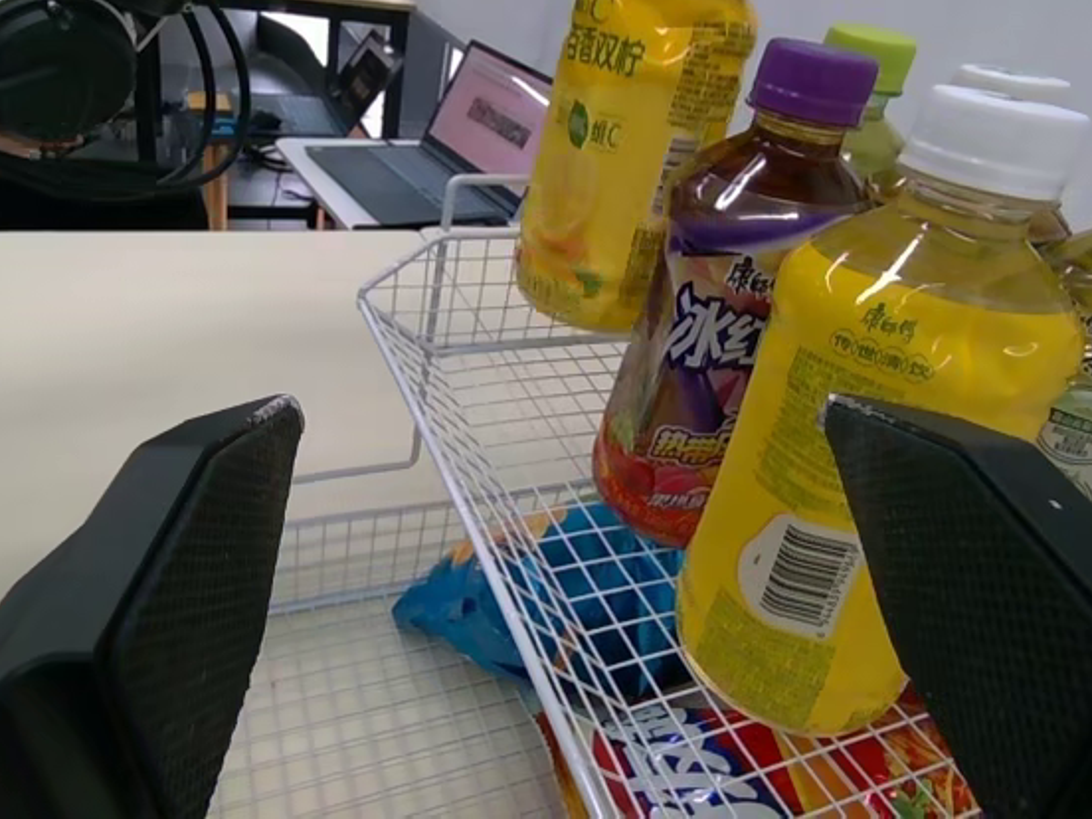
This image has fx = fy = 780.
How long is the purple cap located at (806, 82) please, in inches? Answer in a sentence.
The span of the purple cap located at (806, 82) along its longest direction is 1 in.
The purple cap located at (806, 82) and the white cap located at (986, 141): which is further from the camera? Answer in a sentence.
Of the purple cap located at (806, 82) and the white cap located at (986, 141), the one with the larger depth is the purple cap.
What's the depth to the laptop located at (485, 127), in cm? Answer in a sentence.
The laptop located at (485, 127) lies at roughly 127 cm from the camera.
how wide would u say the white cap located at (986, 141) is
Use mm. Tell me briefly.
The white cap located at (986, 141) measures 16 mm across.
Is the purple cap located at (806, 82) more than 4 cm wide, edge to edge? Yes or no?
No.
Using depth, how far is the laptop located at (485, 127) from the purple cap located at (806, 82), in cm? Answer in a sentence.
A string stretched from the laptop located at (485, 127) to the purple cap located at (806, 82) would measure 113 cm.
